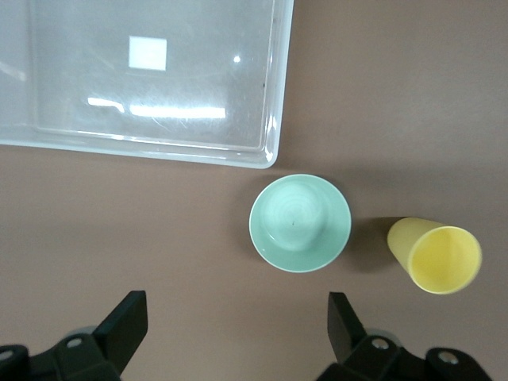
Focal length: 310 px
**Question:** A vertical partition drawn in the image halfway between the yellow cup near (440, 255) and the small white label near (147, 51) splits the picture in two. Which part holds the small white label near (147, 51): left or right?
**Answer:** left

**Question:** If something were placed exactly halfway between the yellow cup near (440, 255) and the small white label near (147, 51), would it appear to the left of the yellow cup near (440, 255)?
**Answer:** yes

